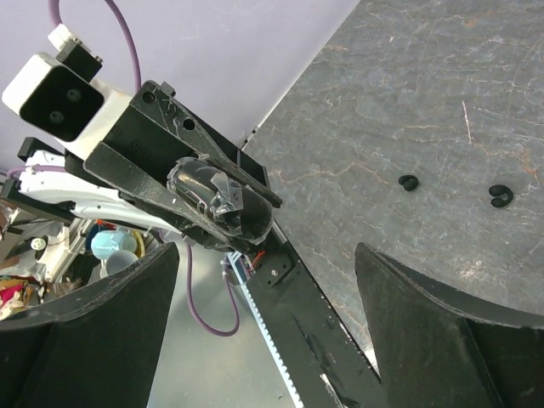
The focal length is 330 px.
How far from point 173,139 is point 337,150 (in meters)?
0.411

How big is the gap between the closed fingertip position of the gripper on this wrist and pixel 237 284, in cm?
50.1

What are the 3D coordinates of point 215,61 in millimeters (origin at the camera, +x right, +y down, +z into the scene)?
(-117, -304, 703)

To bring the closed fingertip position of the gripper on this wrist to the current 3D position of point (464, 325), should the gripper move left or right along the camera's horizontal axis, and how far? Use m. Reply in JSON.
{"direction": "right", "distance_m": 0.041}

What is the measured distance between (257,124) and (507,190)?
1.907 ft

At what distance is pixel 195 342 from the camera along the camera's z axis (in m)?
0.651

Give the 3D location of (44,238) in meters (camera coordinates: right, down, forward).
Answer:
(-0.779, 0.116, 1.133)

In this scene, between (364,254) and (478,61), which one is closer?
(364,254)

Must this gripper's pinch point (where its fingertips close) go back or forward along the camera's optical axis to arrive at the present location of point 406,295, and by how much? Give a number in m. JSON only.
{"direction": "back", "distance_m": 0.055}

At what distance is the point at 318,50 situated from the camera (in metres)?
0.738

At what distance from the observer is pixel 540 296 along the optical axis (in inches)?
13.16

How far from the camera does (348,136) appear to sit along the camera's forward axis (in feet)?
1.883

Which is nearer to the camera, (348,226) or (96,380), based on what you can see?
(96,380)

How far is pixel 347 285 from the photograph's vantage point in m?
0.481

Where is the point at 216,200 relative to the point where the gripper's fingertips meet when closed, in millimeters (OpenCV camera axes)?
(-23, -23, 6)

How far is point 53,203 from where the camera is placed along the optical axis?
1.534 feet

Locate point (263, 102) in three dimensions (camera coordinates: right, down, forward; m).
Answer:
(-0.018, -0.250, 0.811)

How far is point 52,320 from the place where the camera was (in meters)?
0.068

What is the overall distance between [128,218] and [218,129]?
0.369 metres

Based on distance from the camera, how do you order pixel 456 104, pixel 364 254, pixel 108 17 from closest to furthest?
1. pixel 364 254
2. pixel 456 104
3. pixel 108 17

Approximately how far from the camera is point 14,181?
43.0 cm

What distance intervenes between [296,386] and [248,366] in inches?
3.96

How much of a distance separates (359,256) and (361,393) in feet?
1.167

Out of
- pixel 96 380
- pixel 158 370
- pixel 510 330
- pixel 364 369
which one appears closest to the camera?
pixel 510 330

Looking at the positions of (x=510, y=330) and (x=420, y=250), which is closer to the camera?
(x=510, y=330)

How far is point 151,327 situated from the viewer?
0.115 m

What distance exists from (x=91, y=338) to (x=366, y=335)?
0.422 metres
